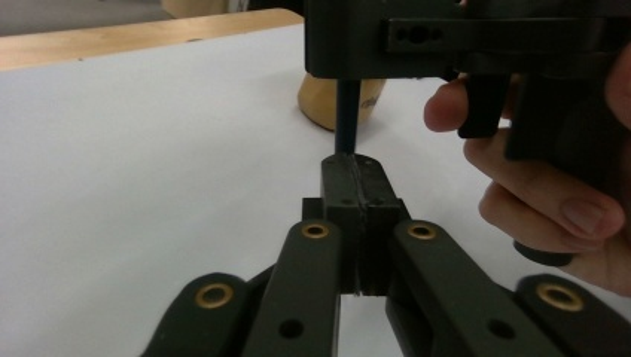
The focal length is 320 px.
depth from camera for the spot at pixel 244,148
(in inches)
10.4 in.
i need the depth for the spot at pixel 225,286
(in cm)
6.0 cm.
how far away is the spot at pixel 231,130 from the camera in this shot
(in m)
0.275 m.
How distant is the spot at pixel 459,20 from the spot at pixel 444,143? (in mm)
289 mm.
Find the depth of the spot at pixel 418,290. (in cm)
6.1 cm.
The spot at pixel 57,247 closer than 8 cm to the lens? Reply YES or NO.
NO.
